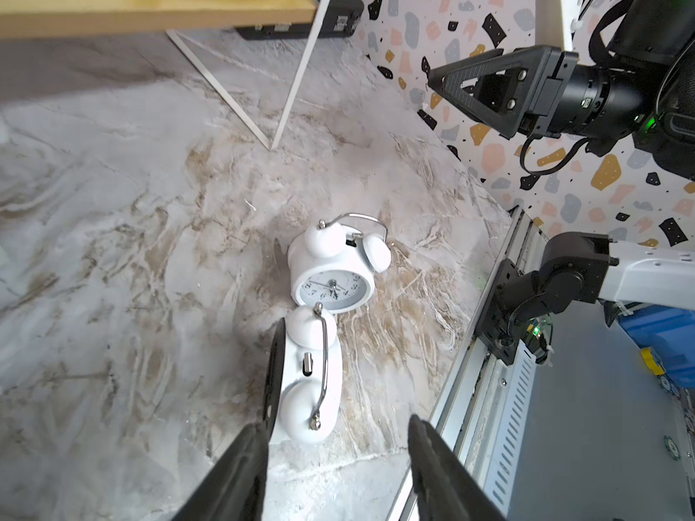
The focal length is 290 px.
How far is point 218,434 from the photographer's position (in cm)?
22.4

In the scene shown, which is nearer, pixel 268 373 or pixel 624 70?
pixel 268 373

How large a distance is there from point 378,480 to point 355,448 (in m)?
0.03

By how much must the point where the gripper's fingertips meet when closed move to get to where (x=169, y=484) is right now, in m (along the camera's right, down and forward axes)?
(-0.123, 0.094, 0.103)

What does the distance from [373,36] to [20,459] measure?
2.748 ft

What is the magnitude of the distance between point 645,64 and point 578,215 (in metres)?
0.45

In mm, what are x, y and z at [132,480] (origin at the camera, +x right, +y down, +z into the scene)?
(-146, 140, 189)

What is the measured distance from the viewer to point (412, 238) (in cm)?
45.7

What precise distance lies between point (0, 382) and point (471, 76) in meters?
0.41

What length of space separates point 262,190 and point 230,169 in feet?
0.14

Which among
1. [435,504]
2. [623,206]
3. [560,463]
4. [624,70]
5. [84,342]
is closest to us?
[435,504]

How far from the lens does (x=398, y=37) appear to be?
2.201ft

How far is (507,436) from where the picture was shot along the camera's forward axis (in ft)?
1.21

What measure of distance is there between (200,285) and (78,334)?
90 millimetres

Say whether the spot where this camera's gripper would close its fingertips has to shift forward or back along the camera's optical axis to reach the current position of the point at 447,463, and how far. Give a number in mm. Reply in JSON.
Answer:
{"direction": "back", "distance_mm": 23}

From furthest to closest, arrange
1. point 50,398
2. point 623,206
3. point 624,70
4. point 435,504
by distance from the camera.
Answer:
point 623,206 → point 624,70 → point 50,398 → point 435,504

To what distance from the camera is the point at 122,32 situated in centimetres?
15.7

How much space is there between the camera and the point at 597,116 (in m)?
0.29

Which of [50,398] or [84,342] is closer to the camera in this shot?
[50,398]

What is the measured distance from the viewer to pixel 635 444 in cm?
50.4

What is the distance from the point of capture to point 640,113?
291 mm

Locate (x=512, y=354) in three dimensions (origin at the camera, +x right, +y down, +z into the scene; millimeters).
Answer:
(245, 132, 436)

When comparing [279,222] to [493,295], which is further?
[493,295]

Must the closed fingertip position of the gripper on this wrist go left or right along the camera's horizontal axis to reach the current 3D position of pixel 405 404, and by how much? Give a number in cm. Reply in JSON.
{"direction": "right", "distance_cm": 6.6}

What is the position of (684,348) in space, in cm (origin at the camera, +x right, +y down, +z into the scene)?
(71.7, 17.6, 63.5)

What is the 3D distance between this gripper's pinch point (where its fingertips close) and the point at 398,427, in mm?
244

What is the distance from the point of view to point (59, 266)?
221 millimetres
